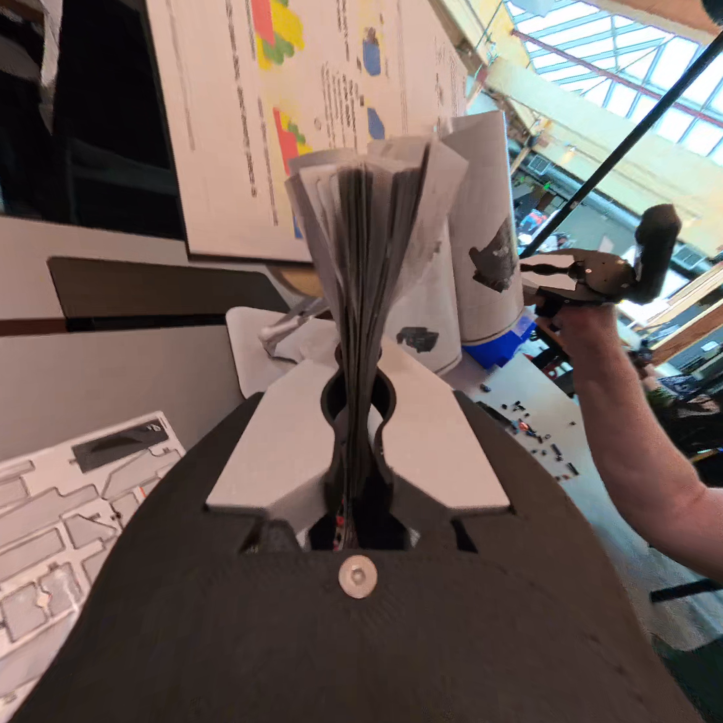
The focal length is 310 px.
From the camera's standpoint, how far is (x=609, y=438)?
43.7cm

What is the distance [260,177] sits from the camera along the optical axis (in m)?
0.18

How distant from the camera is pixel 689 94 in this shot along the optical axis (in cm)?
474.3

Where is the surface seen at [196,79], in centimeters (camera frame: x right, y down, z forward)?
(-8.1, -13.8, 15.0)

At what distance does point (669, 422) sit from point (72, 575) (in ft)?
7.93

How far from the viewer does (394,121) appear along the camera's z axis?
0.29 metres

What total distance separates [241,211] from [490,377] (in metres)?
0.62

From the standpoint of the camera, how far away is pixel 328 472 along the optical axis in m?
0.07

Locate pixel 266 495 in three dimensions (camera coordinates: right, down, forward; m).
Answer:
(-0.020, 0.028, 0.065)

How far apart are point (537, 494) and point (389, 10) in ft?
1.30

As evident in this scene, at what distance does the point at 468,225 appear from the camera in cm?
23.9

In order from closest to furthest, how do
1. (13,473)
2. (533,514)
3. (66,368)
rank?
(533,514) < (13,473) < (66,368)

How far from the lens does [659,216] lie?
317 millimetres

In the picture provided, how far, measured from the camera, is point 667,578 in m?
1.57

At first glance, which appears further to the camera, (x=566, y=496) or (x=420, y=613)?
(x=566, y=496)

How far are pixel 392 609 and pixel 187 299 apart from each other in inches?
16.33

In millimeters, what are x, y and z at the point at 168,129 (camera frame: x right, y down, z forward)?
(-89, -107, 142)

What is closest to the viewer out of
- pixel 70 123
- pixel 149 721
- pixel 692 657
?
pixel 149 721

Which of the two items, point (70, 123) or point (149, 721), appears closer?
point (149, 721)

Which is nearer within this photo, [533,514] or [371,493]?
[533,514]

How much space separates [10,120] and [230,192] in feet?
3.71

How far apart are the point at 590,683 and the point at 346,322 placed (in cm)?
8.4

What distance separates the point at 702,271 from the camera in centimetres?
499.9
